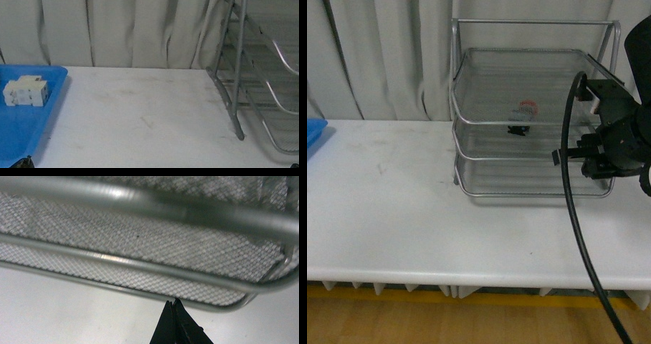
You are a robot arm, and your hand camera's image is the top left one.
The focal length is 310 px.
[request] Does the white blocky component seen at (27,92) measure less than 4 cm from side to side?
[reply] nope
[request] Compare the depth of the white blocky component seen at (27,92) and the white table seen at (143,162). Which is farther?
[reply] the white blocky component
